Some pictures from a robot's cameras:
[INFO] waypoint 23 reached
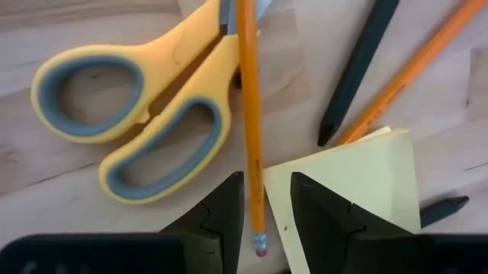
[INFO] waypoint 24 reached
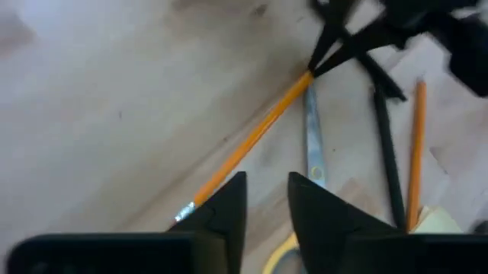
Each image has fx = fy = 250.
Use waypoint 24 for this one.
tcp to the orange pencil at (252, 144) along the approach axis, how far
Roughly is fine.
9 centimeters
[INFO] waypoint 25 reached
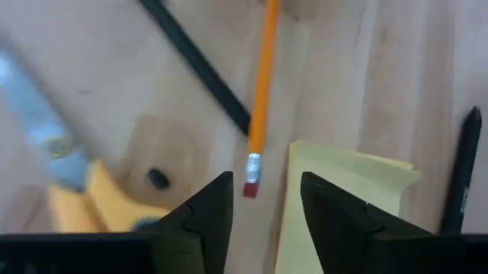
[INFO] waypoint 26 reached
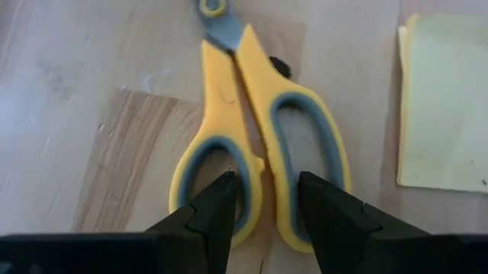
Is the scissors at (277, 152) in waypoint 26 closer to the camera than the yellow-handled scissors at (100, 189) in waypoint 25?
yep
